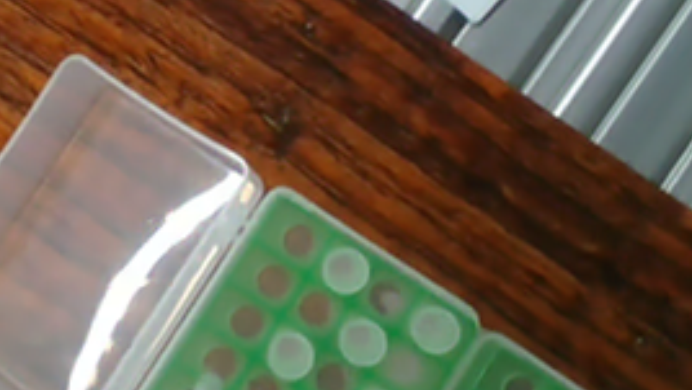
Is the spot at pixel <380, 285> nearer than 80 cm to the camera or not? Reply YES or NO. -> YES
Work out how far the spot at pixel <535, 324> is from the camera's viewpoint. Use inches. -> about 21.6 in
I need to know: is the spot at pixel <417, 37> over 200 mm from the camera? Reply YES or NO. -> YES
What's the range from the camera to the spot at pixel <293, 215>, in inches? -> about 15.8 in
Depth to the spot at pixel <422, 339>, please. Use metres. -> about 0.392 m
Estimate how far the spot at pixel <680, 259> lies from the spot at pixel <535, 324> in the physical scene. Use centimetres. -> about 7.3 cm
